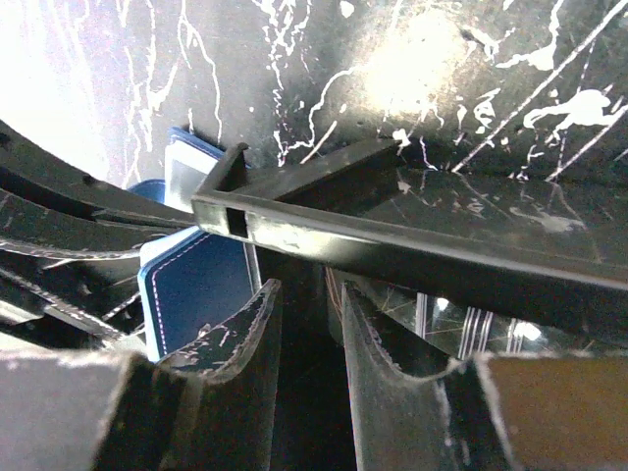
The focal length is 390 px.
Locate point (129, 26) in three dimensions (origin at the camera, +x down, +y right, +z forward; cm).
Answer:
(-11.6, -10.3, 20.7)

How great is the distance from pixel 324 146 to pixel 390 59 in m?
0.044

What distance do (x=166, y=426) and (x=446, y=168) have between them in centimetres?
12.1

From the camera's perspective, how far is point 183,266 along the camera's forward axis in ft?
0.500

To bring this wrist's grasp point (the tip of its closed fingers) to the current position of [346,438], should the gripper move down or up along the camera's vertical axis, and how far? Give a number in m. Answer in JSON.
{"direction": "down", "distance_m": 0.059}

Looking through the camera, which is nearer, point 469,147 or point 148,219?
point 469,147

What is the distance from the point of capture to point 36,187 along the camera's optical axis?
0.141m

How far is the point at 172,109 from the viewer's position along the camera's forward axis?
8.36 inches

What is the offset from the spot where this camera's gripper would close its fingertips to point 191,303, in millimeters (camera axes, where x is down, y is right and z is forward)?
(7, -50, 8)

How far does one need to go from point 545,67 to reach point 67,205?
0.565ft

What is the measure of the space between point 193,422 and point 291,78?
0.464ft

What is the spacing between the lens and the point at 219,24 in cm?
17.0

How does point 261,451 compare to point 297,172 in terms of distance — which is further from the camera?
point 297,172

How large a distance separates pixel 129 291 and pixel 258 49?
123 millimetres

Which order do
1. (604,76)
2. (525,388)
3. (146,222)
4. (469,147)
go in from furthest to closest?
1. (146,222)
2. (469,147)
3. (604,76)
4. (525,388)

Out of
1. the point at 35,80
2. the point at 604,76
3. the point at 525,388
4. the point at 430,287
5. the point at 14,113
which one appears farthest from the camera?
the point at 14,113

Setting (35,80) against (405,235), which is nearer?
(405,235)

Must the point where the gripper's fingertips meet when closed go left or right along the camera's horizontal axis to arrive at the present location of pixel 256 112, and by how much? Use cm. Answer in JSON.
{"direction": "left", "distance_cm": 2.6}

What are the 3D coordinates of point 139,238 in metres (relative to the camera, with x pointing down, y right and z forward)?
(0.000, -0.075, 0.161)

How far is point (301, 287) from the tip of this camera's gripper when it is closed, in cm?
2.3

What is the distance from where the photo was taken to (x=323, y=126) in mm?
159

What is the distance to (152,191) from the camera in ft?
0.761

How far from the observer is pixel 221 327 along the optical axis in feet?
0.317

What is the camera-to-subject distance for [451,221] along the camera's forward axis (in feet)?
0.291

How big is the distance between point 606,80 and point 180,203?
197 millimetres

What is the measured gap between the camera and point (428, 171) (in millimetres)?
137

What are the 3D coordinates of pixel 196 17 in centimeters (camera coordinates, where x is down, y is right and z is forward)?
(-10.3, -5.6, 17.6)
